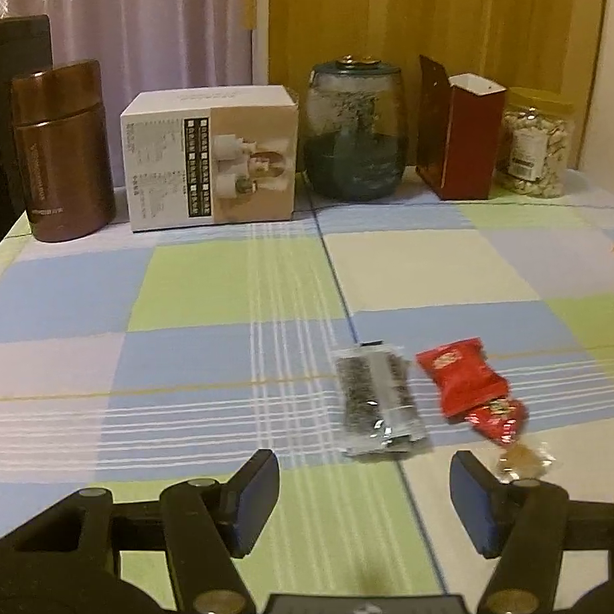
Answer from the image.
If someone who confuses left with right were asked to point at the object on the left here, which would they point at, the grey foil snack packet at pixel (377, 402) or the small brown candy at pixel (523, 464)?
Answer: The small brown candy
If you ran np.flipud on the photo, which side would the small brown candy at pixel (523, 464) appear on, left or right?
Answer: Right
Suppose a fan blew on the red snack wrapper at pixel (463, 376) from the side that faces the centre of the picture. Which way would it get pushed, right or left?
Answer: Right
